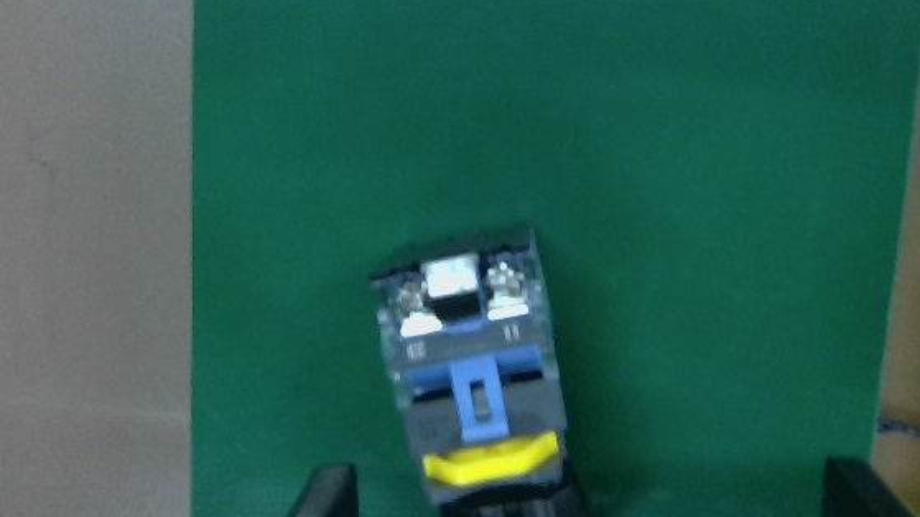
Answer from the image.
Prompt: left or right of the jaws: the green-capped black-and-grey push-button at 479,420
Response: Left, that's it.

